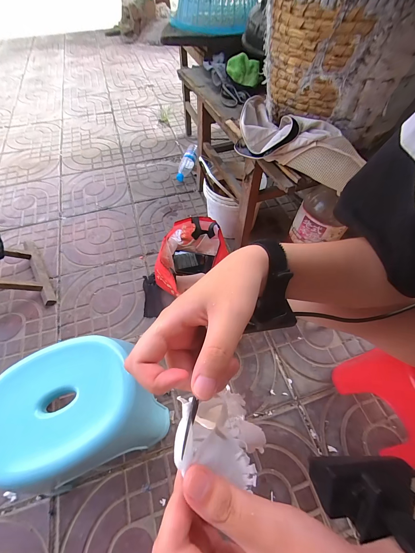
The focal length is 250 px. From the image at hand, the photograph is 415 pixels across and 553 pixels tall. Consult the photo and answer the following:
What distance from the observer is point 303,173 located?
1.634 ft

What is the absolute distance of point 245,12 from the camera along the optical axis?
4.049ft

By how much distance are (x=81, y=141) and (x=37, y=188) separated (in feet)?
1.636

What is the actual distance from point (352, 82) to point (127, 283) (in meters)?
0.784

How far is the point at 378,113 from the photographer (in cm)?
46.6

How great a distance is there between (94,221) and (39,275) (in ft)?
1.015

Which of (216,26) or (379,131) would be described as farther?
(216,26)

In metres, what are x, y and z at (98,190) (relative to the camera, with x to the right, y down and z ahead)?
(-0.518, -0.407, 1.171)

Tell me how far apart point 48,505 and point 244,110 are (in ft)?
3.160

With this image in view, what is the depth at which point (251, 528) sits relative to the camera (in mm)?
127

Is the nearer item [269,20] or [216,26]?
[269,20]

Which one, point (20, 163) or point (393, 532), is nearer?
point (393, 532)

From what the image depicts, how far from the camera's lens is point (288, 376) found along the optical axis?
70.1 cm

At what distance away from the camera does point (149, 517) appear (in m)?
0.556

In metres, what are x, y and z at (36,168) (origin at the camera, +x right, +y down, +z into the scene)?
(-0.873, -0.553, 1.258)

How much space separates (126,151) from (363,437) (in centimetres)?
163.7

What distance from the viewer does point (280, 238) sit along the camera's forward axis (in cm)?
99.7

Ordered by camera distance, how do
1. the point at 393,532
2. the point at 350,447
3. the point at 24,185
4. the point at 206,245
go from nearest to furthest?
the point at 393,532 → the point at 350,447 → the point at 206,245 → the point at 24,185

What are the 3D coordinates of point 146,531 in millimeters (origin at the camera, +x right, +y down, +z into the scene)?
(-134, 563, 545)

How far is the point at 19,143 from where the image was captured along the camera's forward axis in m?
1.384

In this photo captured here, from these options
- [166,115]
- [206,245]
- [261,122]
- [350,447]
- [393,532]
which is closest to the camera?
[393,532]

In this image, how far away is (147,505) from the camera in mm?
567

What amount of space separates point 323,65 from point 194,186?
2.739 feet
